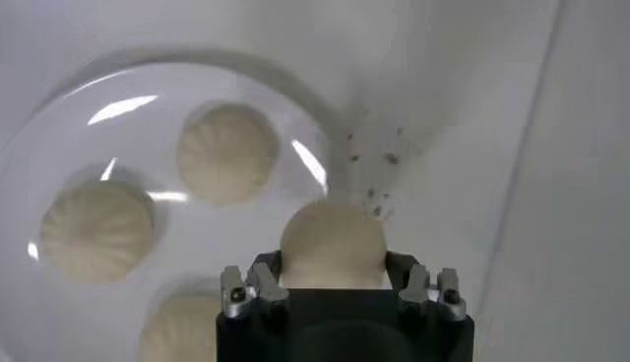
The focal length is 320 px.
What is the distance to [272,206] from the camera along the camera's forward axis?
0.349 meters

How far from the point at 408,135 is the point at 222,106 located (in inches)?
8.34

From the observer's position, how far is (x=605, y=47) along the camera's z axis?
308mm

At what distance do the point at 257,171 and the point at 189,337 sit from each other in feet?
0.613

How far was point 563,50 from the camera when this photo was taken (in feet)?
1.122

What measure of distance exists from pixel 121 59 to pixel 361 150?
0.852ft

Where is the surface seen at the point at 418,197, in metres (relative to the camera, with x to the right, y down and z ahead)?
(0.122, 0.018, 0.394)

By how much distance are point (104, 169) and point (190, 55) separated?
13.8cm

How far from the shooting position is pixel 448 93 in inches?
15.32

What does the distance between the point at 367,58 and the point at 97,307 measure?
0.385m

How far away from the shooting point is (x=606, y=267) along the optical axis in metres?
0.296

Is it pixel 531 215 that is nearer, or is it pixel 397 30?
pixel 531 215

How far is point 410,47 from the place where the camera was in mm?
372

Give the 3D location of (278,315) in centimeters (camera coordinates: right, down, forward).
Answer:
(-1.8, 6.0, 14.5)

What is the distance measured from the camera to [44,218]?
0.292 m

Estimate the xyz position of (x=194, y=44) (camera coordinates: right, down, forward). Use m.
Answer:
(-0.123, -0.137, 0.318)

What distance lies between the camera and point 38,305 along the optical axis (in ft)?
1.008

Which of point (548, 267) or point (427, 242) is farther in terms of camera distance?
point (427, 242)

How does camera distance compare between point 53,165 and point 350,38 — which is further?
point 350,38

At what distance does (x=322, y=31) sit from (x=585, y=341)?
39.8 centimetres

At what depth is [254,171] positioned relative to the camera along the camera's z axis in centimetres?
34.0
